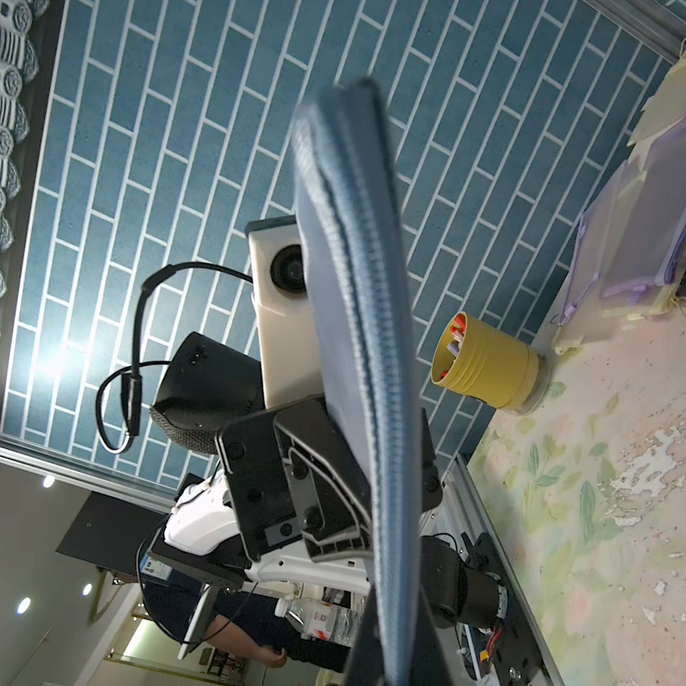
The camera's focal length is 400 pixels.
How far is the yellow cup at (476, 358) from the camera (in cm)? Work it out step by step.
Actual span ≈ 17.9 cm
Opposite edges: (438, 344), (545, 385)
Apparent span = √((545 - 438)² + (385 - 344)²) = 115 px
Distance = focal length · actual span / apparent span = 400 · 17.9 / 115 = 62.3 cm
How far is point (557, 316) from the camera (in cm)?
64.0
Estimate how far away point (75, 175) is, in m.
0.601
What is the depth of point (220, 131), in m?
0.600
